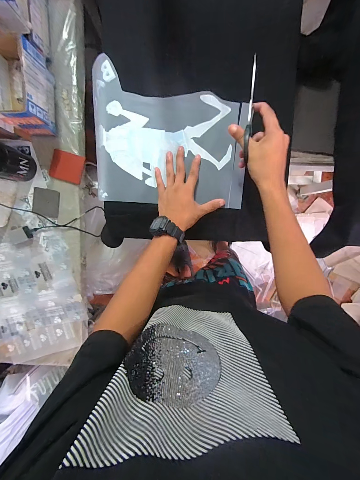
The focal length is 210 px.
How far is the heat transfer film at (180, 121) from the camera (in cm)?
46.8
